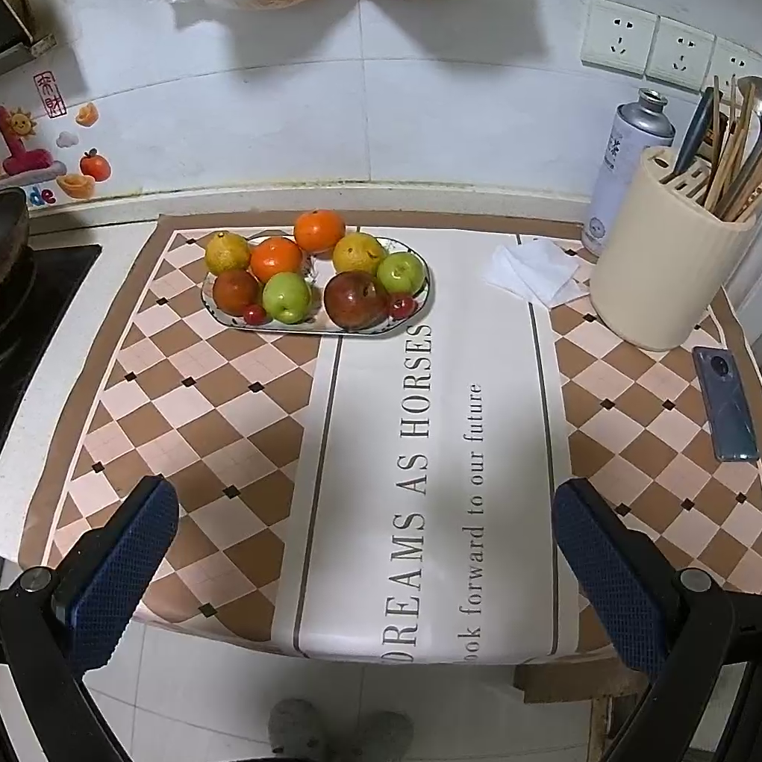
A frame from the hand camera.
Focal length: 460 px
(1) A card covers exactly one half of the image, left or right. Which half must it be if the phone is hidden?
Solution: right
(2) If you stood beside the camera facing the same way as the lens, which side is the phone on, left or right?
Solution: right
